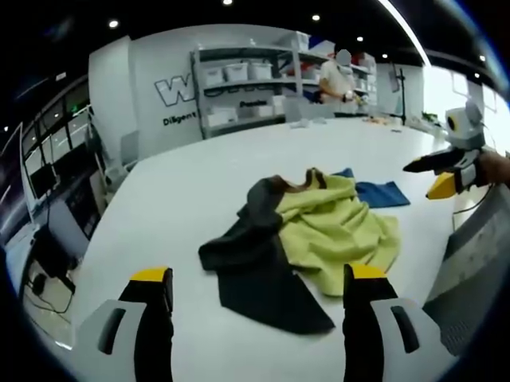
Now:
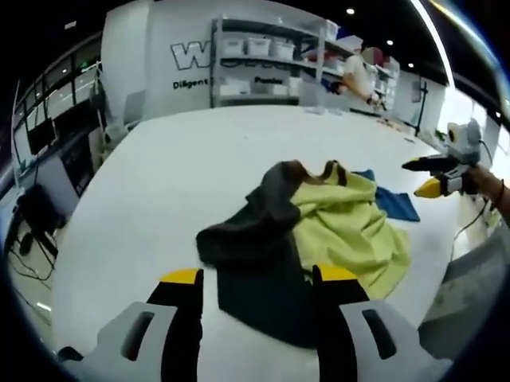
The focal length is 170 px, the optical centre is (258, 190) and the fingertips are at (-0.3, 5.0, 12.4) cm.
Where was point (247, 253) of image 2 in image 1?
[240, 258]
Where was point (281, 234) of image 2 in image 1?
[266, 238]
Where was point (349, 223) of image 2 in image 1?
[330, 219]
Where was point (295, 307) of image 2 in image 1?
[286, 298]
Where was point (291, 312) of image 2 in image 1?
[283, 302]
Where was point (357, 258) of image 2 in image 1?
[338, 247]
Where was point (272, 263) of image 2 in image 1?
[262, 264]
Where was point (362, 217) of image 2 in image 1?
[343, 212]
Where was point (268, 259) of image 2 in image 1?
[258, 260]
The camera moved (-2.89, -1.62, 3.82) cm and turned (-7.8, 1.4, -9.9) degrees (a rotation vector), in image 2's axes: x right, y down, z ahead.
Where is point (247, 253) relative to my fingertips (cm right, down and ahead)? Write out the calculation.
Same point in image 1: (240, 258)
Lens distortion: too large to triangulate
Depth by eye ≈ 18.3 cm
Right of the camera ≈ -1.2 cm
Down from the camera ≈ 7.1 cm
Offset = (right, down, depth) − fingertips = (-1.2, 7.1, 18.3) − (-0.3, 5.0, 12.4) = (-0.9, 2.1, 5.9) cm
If I closed now, would that point be between the fingertips? no
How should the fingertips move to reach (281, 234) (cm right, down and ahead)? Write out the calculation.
Same point in image 1: (266, 238)
Lens distortion: small
With the camera's turn undone = (266, 238) rotated by (7.8, -1.4, 9.9) degrees = (256, 214)
Disparity in x = 256 − 281 = -25 px
Pixels from centre = 256 − 258 = -2 px
Depth = (focal length × move right − pixels from centre × move ahead) ÷ disparity = (170 × (-2.89) − (-2) × 3.82) ÷ (-25) = (-491.3 − (-7.64)) ÷ (-25) = -483.66 ÷ (-25) = 19.3 cm
Right of the camera = (x − centre x) × depth ÷ focal length = (281 − 258) × 19.3 ÷ 170 = 2.6 cm
Down from the camera = (y − centre y) × depth ÷ focal length = (234 − 190) × 19.3 ÷ 170 = 5.0 cm
Offset = (right, down, depth) − fingertips = (2.6, 5.0, 19.3) − (-0.3, 5.0, 12.4) = (2.9, 0.0, 6.9) cm
If I closed now, would that point be between the fingertips? no
